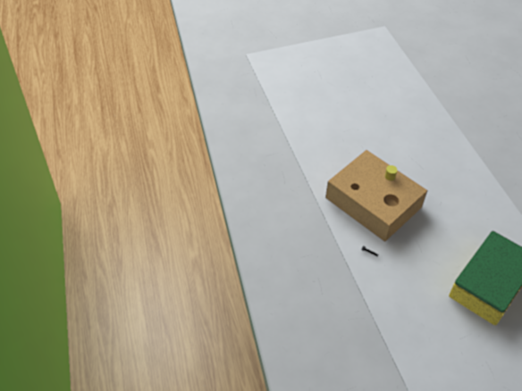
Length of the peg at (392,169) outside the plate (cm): 1.5 centimetres
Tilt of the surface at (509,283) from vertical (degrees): 90°
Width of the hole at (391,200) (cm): 1.9 centimetres
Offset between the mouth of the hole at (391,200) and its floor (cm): 1.0 centimetres
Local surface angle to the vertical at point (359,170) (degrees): 90°
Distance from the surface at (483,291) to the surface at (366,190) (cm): 18.0 centimetres
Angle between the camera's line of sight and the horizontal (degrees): 51°
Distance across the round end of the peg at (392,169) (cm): 1.3 centimetres
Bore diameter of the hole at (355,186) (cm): 1.1 centimetres
